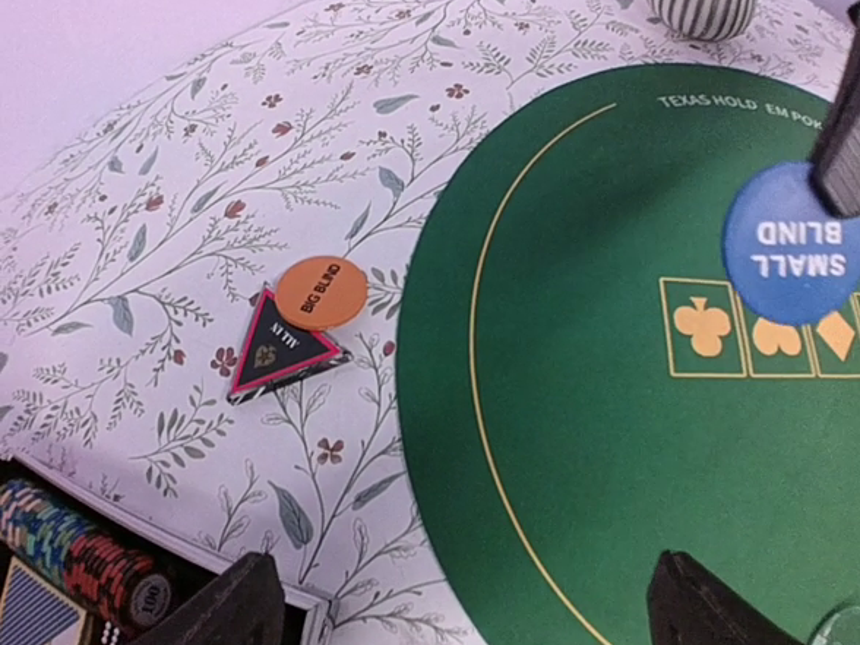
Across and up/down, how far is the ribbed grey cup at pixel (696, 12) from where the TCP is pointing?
18.8 cm to the right / 18.5 cm up
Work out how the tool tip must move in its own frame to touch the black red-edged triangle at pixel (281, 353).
9.1 cm to the left / 2.3 cm down / 14.4 cm forward
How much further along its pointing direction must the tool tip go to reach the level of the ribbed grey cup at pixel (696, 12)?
approx. 33.9 cm
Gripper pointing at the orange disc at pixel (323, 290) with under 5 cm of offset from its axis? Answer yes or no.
no
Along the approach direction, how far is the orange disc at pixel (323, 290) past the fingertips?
approx. 17.1 cm
